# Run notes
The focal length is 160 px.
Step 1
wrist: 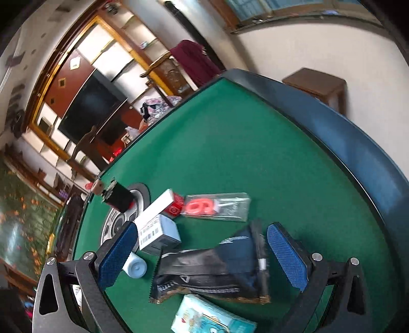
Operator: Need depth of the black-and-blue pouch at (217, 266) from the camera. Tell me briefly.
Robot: The black-and-blue pouch at (217, 266) appears at a camera distance of 11.3 cm.
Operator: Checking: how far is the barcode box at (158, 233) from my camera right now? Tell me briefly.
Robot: The barcode box at (158, 233) has a depth from the camera of 17.2 cm.
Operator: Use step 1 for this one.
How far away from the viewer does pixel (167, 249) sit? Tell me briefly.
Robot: The range from the camera to pixel (167, 249) is 17.0 cm.
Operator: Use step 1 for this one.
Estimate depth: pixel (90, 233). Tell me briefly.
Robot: Looking through the camera, pixel (90, 233) is about 40.2 cm away.
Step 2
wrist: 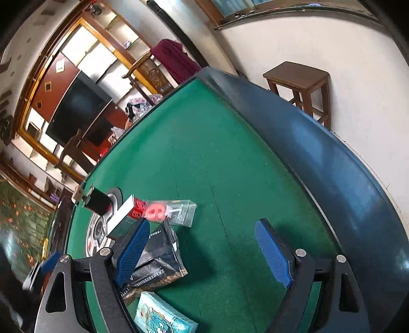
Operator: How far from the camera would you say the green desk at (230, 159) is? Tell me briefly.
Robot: The estimated depth of the green desk at (230, 159) from the camera is 19.2 cm.
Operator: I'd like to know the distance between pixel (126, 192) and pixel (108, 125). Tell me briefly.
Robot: Straight-line distance, pixel (126, 192) to pixel (108, 125): 221.2 cm.
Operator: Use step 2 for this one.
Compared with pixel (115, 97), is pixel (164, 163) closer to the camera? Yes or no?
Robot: Yes
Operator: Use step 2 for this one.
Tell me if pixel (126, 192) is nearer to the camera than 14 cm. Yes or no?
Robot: No
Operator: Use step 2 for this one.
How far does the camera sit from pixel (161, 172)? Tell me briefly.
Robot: Seen from the camera, pixel (161, 172) lies at a depth of 26.6 cm.
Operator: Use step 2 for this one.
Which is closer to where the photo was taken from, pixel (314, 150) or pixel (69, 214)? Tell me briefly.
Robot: Of the two, pixel (314, 150) and pixel (69, 214), the one nearest the camera is pixel (314, 150).
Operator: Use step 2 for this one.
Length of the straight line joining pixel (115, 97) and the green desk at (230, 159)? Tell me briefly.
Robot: The estimated distance from the green desk at (230, 159) to pixel (115, 97) is 227.6 cm.
